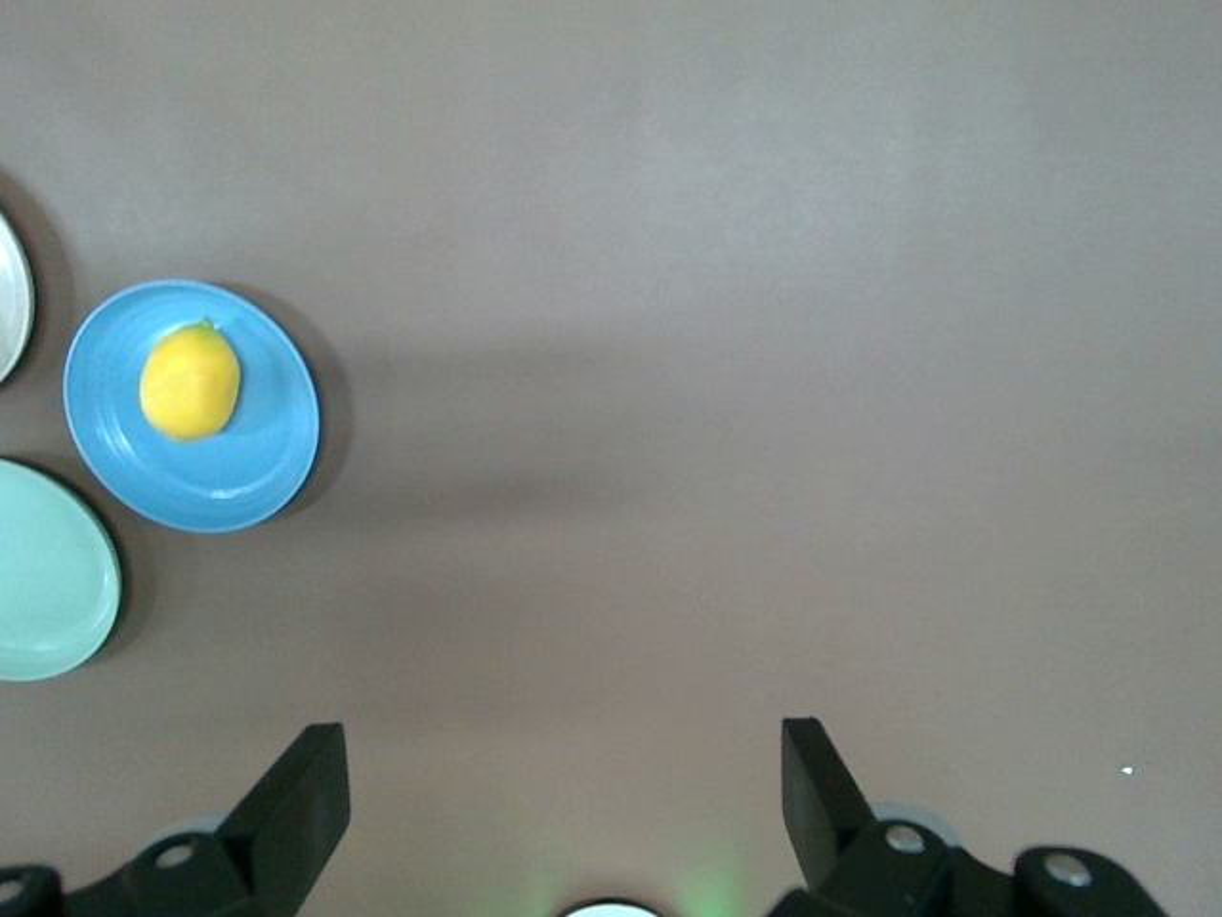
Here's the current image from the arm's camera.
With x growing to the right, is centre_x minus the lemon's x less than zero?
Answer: no
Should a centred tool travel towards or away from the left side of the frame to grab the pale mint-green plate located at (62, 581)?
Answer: towards
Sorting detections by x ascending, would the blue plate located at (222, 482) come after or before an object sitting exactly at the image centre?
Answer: before
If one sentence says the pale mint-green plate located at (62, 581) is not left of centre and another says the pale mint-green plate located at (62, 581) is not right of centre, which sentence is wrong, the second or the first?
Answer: the first
